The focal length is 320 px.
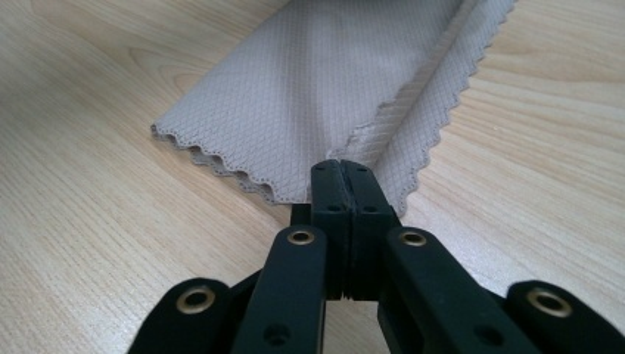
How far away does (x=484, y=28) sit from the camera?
18.8cm

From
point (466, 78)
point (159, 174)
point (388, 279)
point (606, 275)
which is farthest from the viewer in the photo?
point (466, 78)

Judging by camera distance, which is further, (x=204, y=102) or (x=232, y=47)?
(x=232, y=47)

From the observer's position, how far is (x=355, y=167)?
10.1 centimetres

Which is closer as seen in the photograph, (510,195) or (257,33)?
(510,195)

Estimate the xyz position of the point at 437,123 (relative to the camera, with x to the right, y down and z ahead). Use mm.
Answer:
(59, -25, 151)

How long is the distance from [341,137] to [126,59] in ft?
0.485

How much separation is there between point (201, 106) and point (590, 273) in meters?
0.166

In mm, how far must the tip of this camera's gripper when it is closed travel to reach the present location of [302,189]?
13

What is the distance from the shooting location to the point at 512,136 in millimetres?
145

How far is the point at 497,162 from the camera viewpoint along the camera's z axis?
138 mm

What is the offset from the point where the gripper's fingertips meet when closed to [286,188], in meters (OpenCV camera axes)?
(-0.018, -0.002, 0.006)

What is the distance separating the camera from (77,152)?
0.155 meters

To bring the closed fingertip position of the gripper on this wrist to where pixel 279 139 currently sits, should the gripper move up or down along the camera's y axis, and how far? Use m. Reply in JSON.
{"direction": "up", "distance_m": 0.021}

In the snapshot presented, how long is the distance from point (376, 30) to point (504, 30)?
7.5cm

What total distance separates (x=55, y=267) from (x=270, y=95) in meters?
0.115

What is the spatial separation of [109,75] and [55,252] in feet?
0.355

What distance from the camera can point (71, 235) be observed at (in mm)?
130

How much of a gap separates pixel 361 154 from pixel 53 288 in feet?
0.413

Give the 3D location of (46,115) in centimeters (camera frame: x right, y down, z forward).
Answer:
(-14.2, -3.3, 17.0)

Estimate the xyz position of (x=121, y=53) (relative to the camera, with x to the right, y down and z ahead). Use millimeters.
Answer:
(-118, -76, 197)

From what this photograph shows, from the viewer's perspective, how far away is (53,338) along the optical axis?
0.109m

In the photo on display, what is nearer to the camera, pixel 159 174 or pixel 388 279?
pixel 388 279

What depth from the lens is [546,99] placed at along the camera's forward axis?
0.156 m

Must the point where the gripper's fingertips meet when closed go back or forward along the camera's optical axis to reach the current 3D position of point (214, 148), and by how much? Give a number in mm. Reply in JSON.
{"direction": "forward", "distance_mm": 21}

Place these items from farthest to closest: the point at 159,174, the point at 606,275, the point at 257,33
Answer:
the point at 257,33, the point at 159,174, the point at 606,275

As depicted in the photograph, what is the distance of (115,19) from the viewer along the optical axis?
22.0cm
